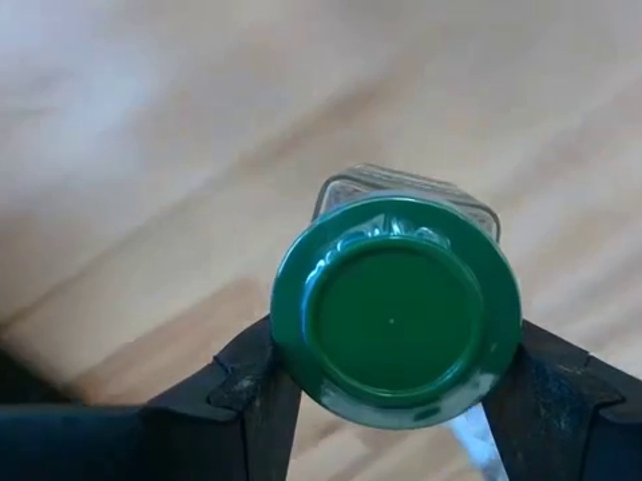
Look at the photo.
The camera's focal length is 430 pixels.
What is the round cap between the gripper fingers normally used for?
It is used to close a container and keep its contents inside.
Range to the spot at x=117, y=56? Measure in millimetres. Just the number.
181
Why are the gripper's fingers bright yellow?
They aren't yellow; they're black.
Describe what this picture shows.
A gripper with dark fingers holds a clear container with a round green lid, seen from above over a pale wooden surface.
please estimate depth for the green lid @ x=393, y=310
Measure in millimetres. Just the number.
75
